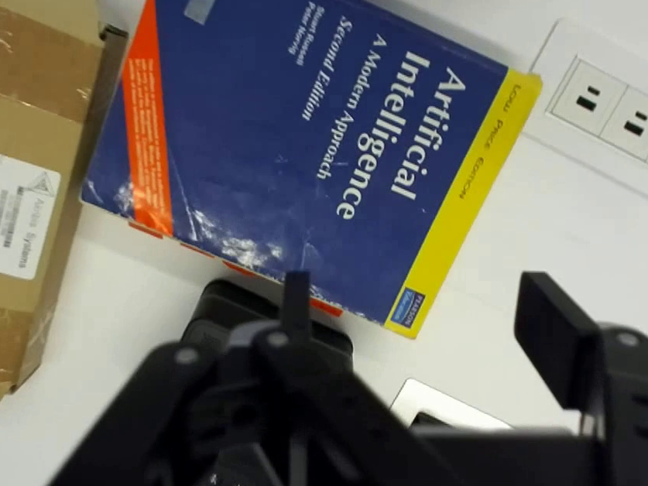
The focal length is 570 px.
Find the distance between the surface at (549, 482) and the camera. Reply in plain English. Depth: 0.086 m.
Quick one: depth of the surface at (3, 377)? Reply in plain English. Estimated at 0.388 m.
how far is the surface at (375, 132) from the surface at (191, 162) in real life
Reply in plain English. approx 0.119 m
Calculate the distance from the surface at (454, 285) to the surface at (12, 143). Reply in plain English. I get 0.317 m.
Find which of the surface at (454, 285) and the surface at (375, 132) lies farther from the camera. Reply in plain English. The surface at (454, 285) is the farther one.
